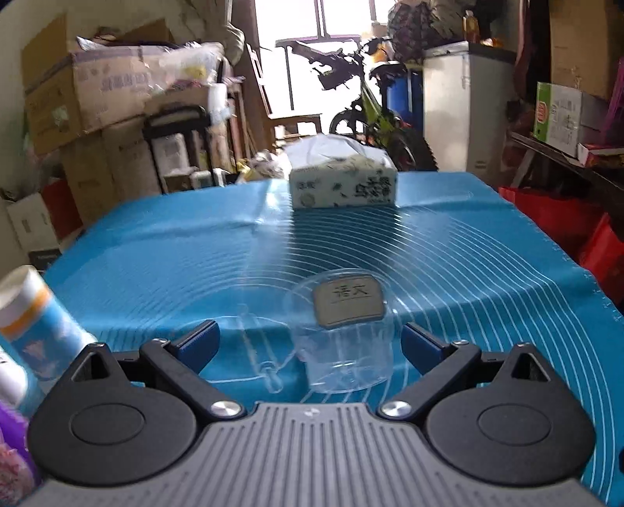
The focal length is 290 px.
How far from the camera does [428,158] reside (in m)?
0.571

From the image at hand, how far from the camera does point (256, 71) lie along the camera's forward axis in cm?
148.0

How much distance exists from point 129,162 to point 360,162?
654 millimetres

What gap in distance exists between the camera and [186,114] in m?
0.611

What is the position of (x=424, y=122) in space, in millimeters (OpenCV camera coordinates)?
(673, -820, 1570)

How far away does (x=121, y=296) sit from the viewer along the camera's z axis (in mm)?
238

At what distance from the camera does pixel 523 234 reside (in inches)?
10.57

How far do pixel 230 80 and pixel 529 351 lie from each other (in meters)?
1.605

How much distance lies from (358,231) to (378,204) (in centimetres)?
6.9

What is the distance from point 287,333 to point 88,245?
0.366m

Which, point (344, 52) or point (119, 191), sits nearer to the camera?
point (119, 191)

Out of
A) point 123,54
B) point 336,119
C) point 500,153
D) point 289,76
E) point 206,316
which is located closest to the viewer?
point 206,316

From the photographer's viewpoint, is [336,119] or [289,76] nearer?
[336,119]

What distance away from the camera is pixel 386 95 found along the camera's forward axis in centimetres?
80.9

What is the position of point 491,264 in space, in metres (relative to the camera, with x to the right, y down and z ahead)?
(0.163, 0.008, 0.233)

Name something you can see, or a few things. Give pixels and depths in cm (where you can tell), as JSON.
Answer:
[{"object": "blue mat", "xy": [155, 254], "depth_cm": 30.0}, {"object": "blue-and-white can", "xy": [35, 323]}, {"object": "tissue box", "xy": [343, 187], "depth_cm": 33.9}, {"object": "clear plastic cup", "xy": [343, 339]}]

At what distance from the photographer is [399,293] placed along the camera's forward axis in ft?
0.710

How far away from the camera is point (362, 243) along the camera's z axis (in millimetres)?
281
